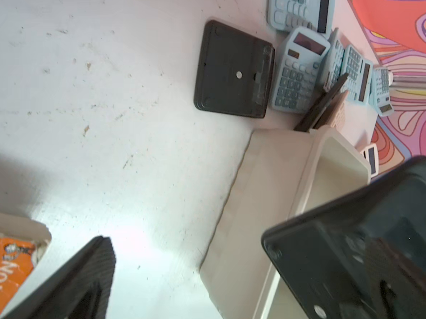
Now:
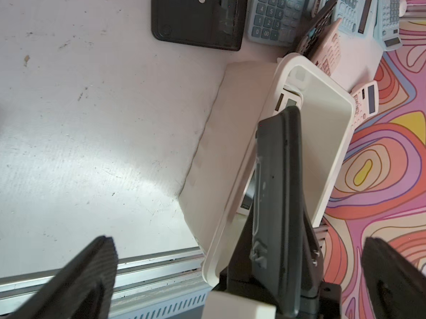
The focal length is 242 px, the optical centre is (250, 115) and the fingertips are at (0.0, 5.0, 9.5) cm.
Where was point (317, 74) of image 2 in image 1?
[344, 144]
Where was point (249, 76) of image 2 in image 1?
[278, 143]
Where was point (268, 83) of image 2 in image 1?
[304, 152]
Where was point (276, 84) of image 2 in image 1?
[315, 155]
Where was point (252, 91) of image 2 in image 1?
[285, 158]
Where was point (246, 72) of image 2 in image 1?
[274, 139]
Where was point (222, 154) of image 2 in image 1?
[256, 222]
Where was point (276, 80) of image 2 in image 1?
[315, 151]
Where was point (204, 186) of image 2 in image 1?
[233, 256]
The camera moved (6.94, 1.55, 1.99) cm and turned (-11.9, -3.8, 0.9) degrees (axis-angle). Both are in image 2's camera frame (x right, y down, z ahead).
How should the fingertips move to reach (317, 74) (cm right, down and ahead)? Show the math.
Match in image 1: (344, 144)
Lens distortion: small
Corrected for the turn = (344, 144) rotated by (11.9, 3.8, -0.9) degrees = (363, 92)
Shift in x = 363 - 317 = 46 px
Pixels from centre = 363 - 250 = 113 px
Depth = (focal length * move right - pixels from centre * move ahead) / shift = (242 * 6.94 - 113 * 1.99) / 46 = (1679.48 - 224.87) / 46 = 1454.61 / 46 = 31.6 cm
Right of the camera: about 8.7 cm
Down from the camera: about -5.1 cm
Offset = (right, down, depth) - fingertips = (8.7, -5.1, 31.6) - (0.0, 5.0, 9.5) = (8.7, -10.1, 22.1) cm
Would closing now pinch that exact spot? no
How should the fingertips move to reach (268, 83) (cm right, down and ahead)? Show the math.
Match in image 1: (304, 152)
Lens distortion: small
Corrected for the turn = (304, 152) rotated by (11.9, 3.8, -0.9) degrees = (321, 101)
Shift in x = 321 - 268 = 53 px
Pixels from centre = 321 - 250 = 71 px
Depth = (focal length * move right - pixels from centre * move ahead) / shift = (242 * 6.94 - 71 * 1.99) / 53 = (1679.48 - 141.29) / 53 = 1538.19 / 53 = 29.0 cm
Right of the camera: about 2.1 cm
Down from the camera: about -3.7 cm
Offset = (right, down, depth) - fingertips = (2.1, -3.7, 29.0) - (0.0, 5.0, 9.5) = (2.1, -8.7, 19.5) cm
Would closing now pinch that exact spot? no
